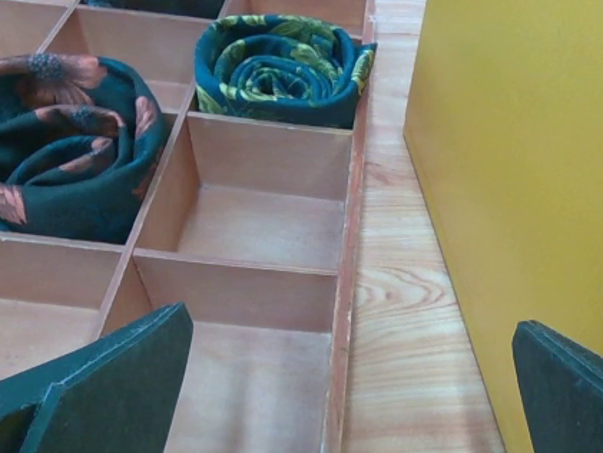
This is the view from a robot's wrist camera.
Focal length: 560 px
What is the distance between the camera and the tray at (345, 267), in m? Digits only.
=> 0.221
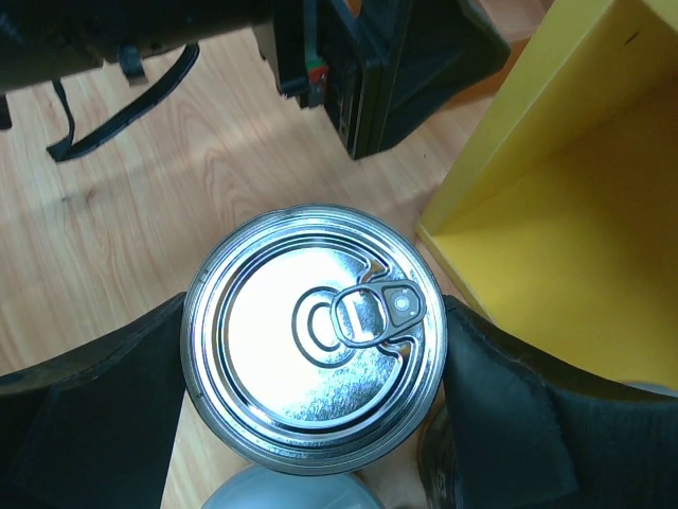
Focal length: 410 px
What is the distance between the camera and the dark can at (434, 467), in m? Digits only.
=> 0.192
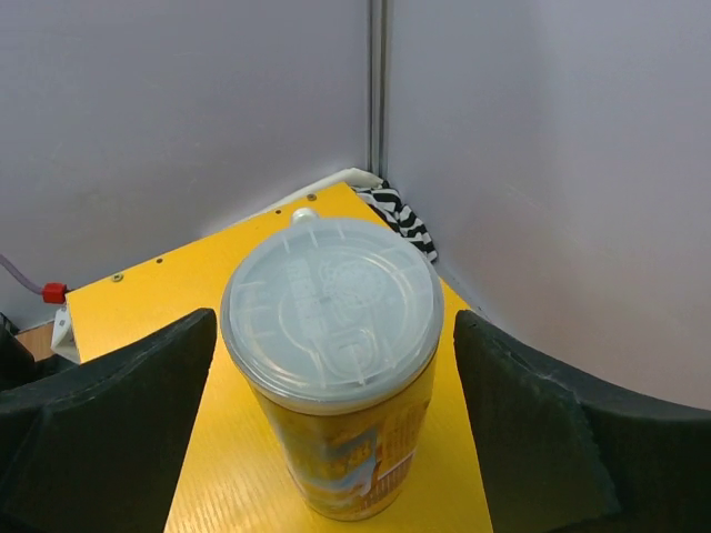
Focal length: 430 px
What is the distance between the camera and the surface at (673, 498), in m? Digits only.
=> 0.052
